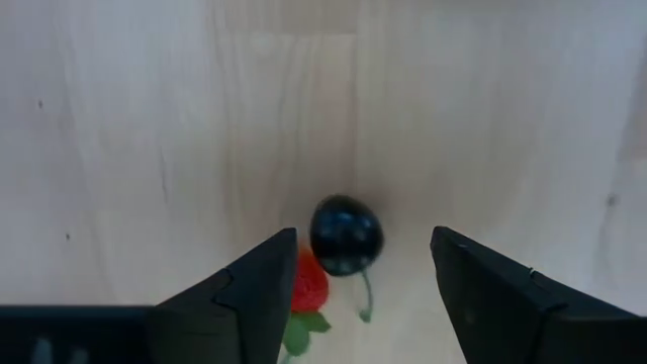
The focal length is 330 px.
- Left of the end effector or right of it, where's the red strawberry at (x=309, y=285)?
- Left
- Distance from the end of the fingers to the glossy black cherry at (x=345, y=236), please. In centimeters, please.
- 0.4 centimeters
